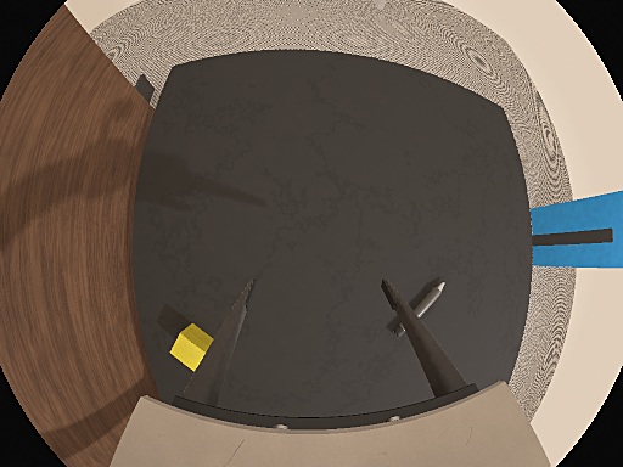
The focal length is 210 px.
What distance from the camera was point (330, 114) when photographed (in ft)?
0.81

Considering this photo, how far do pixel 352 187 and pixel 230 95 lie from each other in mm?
216

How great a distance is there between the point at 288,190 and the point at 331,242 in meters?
0.08

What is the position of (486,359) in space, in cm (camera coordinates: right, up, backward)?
(33.3, -24.0, -25.0)

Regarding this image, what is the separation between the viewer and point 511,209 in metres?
0.27

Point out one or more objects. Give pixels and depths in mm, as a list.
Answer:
- cube [191, 345]: 181 mm
- marker [422, 305]: 231 mm

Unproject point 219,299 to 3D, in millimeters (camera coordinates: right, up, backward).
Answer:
(-107, -78, -222)

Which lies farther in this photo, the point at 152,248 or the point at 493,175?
the point at 493,175

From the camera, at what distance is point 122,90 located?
0.22 metres

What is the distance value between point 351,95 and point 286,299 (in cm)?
28.7

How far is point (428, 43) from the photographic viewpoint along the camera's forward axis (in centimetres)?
130.2

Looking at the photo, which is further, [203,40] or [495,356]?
[203,40]

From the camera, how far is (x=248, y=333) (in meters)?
0.22

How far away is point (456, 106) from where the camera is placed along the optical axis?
0.28 m

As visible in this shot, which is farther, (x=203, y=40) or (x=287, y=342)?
(x=203, y=40)

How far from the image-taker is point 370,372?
23.2 centimetres

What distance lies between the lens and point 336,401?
0.23 meters

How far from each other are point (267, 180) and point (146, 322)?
0.840 feet
